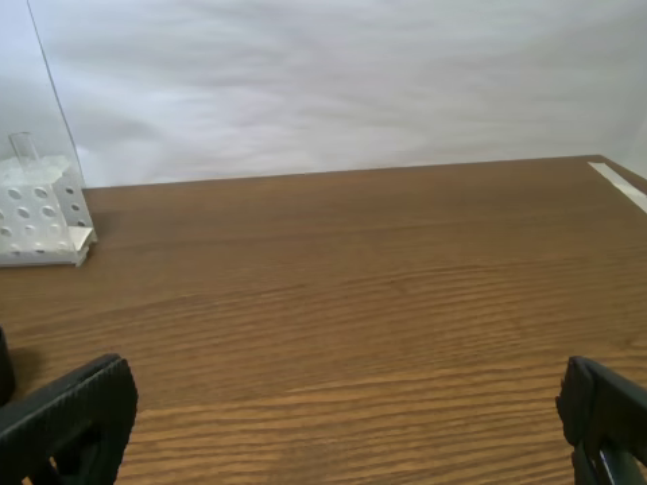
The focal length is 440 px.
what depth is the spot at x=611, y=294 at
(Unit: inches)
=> The camera is 15.6 in from the spot at x=611, y=294.
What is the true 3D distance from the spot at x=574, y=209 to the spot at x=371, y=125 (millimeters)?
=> roughly 288 mm
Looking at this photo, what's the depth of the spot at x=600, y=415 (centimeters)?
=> 7.5 cm from the camera.
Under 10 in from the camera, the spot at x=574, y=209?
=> No.
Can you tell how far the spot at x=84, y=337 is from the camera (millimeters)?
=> Looks like 359 mm.
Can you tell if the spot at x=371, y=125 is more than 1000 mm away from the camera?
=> No.
